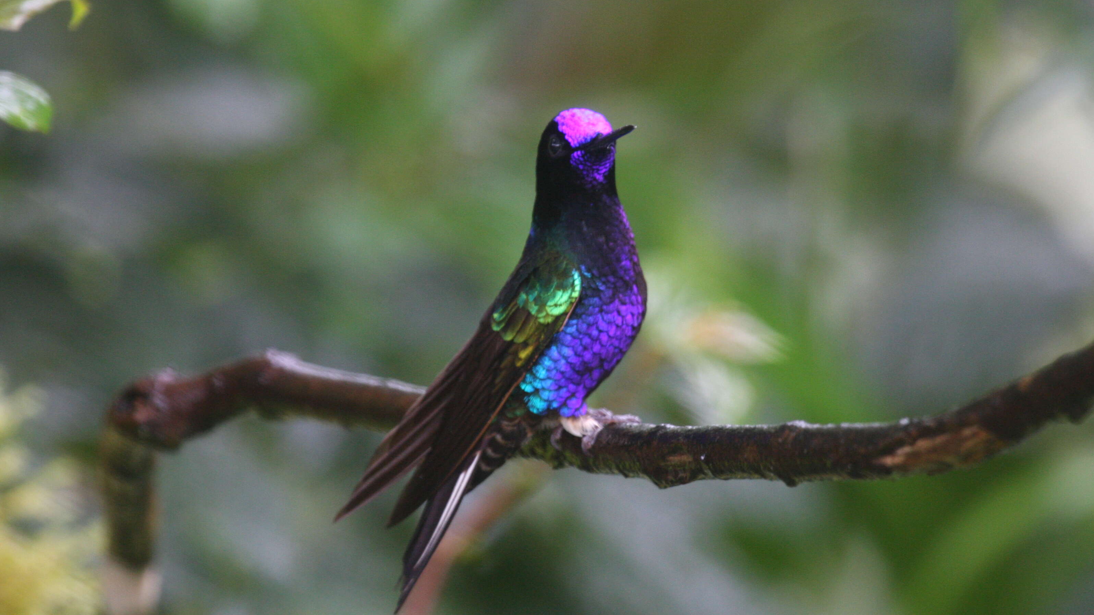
The range from the camera to the point at <455, 477> is 33 cm.
The hummingbird @ <525, 341> is at a depth of 35 cm.
The point at <595, 332> is at a depth of 36 cm.
Straight-line distance, the point at <420, 504> to the hummingbird @ <525, 341>: 5 cm.
Relative to the camera, the point at <275, 397> sits at a depth of 37 cm.
